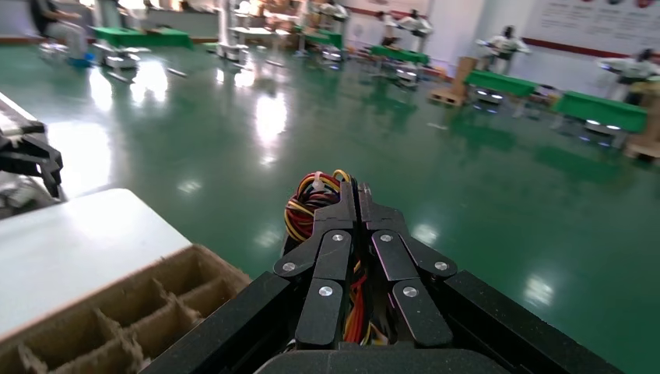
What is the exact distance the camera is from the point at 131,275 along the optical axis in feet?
1.970

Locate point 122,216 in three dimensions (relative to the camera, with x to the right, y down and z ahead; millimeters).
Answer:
(-714, 86, 1147)

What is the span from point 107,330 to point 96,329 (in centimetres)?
3.7

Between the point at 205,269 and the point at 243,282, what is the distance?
10.7cm

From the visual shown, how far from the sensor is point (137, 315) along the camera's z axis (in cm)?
61.9

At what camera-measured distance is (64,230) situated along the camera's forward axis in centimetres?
104.4

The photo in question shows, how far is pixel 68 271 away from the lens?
35.86 inches

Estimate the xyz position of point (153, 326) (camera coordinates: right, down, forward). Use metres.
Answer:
(-0.294, 0.222, 0.554)

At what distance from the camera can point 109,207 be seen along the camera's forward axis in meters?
1.171

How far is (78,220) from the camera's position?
109.7cm

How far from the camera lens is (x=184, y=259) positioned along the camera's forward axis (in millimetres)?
673

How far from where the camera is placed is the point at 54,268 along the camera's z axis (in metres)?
0.913

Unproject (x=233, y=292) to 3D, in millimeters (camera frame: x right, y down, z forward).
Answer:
(-187, 191, 638)

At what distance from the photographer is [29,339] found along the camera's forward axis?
487mm
